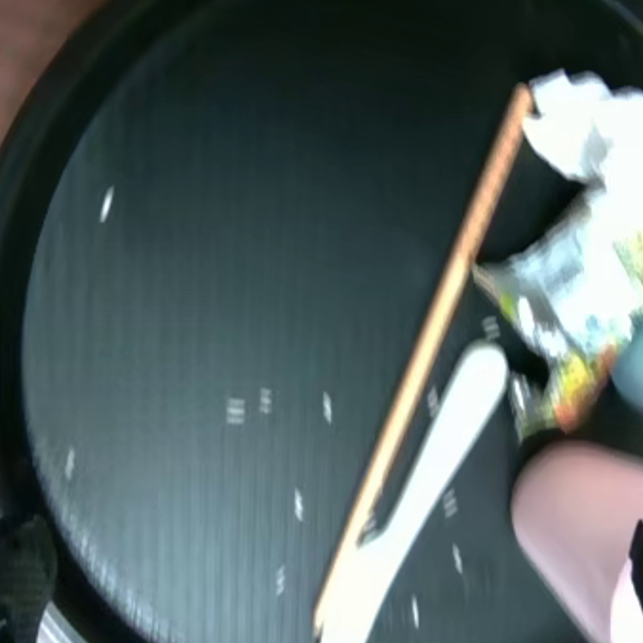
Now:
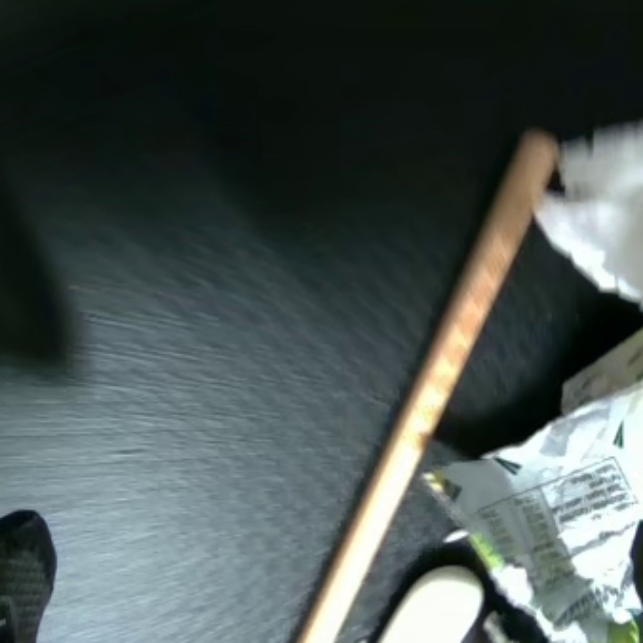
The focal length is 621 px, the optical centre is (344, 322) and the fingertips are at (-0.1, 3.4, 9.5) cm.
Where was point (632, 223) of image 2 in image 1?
[573, 131]
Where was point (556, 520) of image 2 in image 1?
[546, 292]
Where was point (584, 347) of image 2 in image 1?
[555, 210]
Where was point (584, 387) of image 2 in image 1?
[558, 229]
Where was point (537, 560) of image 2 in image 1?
[537, 312]
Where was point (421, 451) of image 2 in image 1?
[470, 261]
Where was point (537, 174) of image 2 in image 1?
[523, 107]
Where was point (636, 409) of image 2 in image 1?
[584, 229]
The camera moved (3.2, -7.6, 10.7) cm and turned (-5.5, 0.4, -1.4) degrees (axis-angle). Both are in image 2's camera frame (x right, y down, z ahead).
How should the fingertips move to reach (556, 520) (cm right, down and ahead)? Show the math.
Match in image 1: (546, 292)
Lens distortion: small
Without the rotation = (546, 292) rotated by (5.5, -0.4, 1.4) degrees = (544, 237)
Disparity in y = 237 − 520 = -283 px
Pixels from centre = 237 − 322 = -85 px
Depth = (focal length × move down − pixels from centre × move ahead) / disparity = (621 × (-7.6) − (-85) × 10.7) / (-283) = (-4719.6 − (-909.5)) / (-283) = -3810.1 / (-283) = 13.5 cm
Right of the camera = (x − centre x) × depth / focal length = (556 − 344) × 13.5 / 621 = 4.6 cm
Down from the camera = (y − centre y) × depth / focal length = (520 − 322) × 13.5 / 621 = 4.3 cm
From the fingertips = (right, down, depth) − fingertips = (4.6, 4.3, 13.5) − (-0.1, 3.4, 9.5) = (4.7, 0.9, 4.0) cm
Is that point where the fingertips would close? no
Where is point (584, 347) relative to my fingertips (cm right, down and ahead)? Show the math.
Match in image 1: (555, 210)
Lens distortion: small
Without the rotation = (555, 210) rotated by (5.5, -0.4, 1.4) degrees = (558, 153)
Disparity in y = 153 − 347 = -194 px
Pixels from centre = 153 − 322 = -169 px
Depth = (focal length × move down − pixels from centre × move ahead) / disparity = (621 × (-7.6) − (-169) × 10.7) / (-194) = (-4719.6 − (-1808.3)) / (-194) = -2911.3 / (-194) = 15.0 cm
Right of the camera = (x − centre x) × depth / focal length = (584 − 344) × 15.0 / 621 = 5.8 cm
Down from the camera = (y − centre y) × depth / focal length = (347 − 322) × 15.0 / 621 = 0.6 cm
From the fingertips = (right, down, depth) − fingertips = (5.8, 0.6, 15.0) − (-0.1, 3.4, 9.5) = (5.9, -2.8, 5.5) cm
Is that point where the fingertips would close? no
